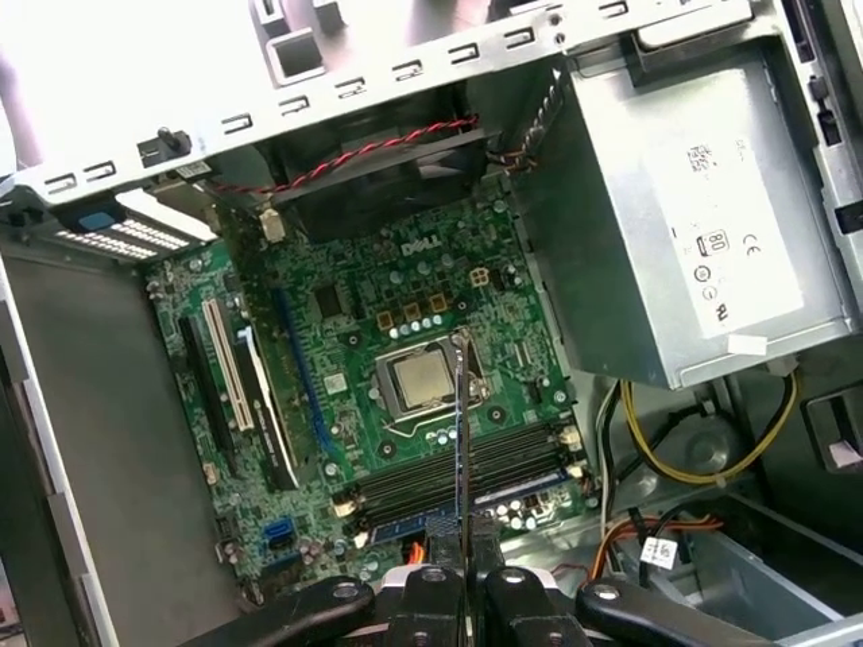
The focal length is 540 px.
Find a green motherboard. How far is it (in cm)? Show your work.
Pixel: (313, 353)
Opposite edges: (190, 424), (547, 329)
Size in the image = sqrt((547 - 190)^2 + (424 - 329)^2) = 369 px
True size ≈ 24.2 cm
Depth = focal length * true size / size in the image = 540 * 24.2 / 369 = 35.4 cm
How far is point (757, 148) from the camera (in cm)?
21.3
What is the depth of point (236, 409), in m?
0.334
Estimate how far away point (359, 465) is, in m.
0.349
